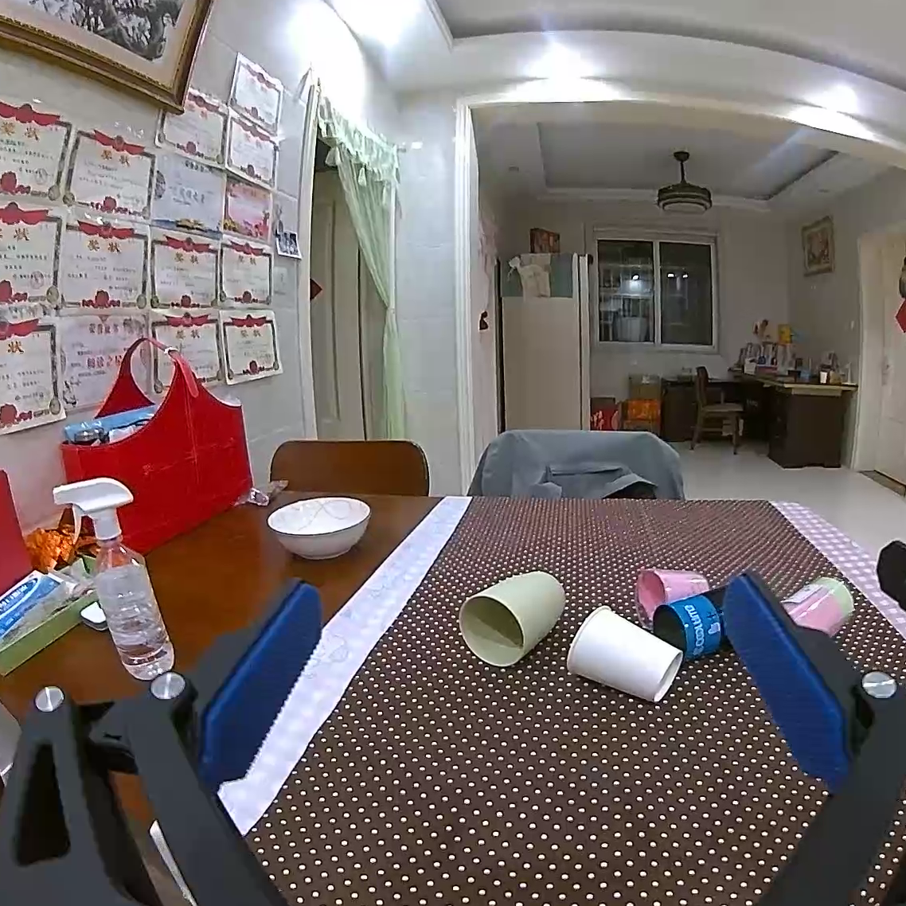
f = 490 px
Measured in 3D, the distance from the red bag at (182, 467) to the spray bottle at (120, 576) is 462 mm.
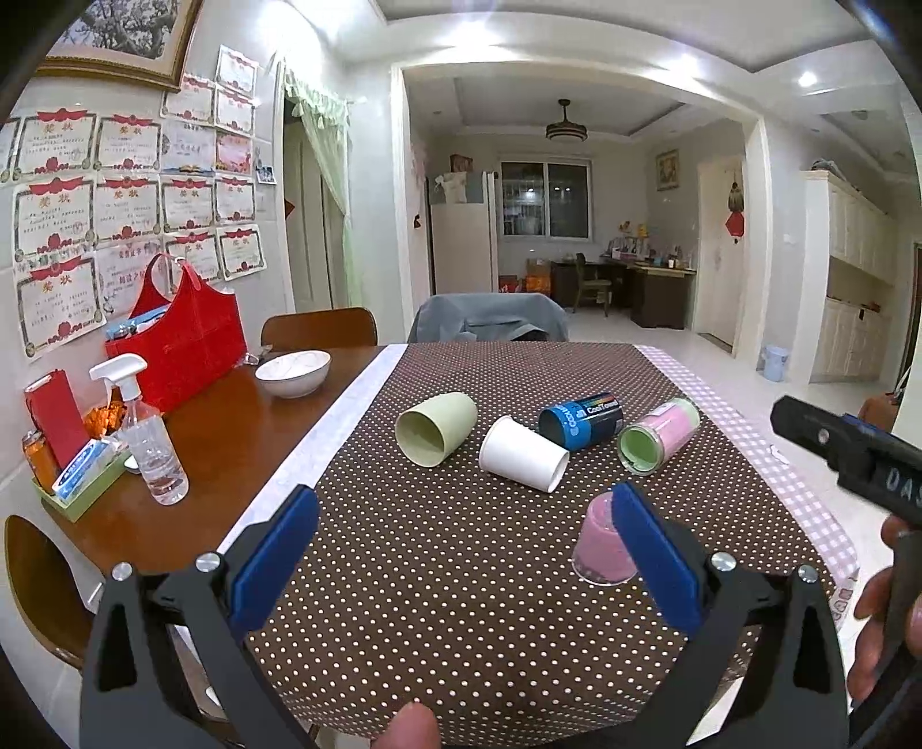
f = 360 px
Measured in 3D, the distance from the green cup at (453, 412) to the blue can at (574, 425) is 154 mm.
